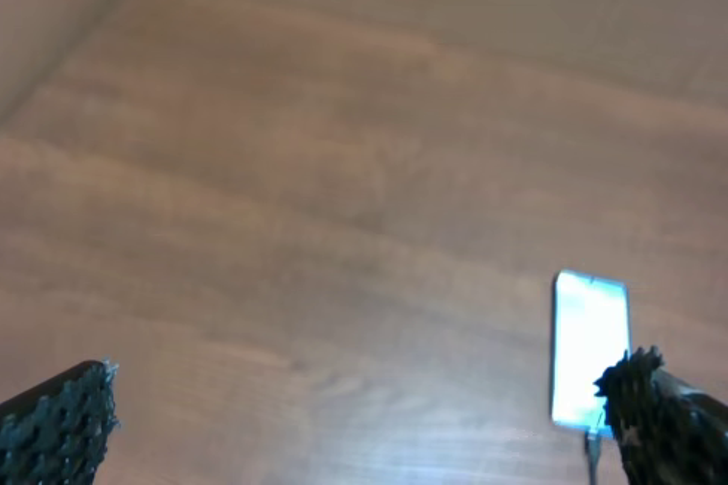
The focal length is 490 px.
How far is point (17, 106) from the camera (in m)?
0.629
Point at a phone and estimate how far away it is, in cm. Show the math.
Location: (592, 335)
Edge pixels: (588, 428), (592, 276)
Apparent span = √((592 − 588)² + (428 − 276)²) = 152 px
True span ≈ 16.0 cm
Depth = focal length × true span / apparent span = 490 × 16.0 / 152 = 51.6 cm
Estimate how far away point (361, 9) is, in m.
0.749
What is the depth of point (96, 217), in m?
0.543
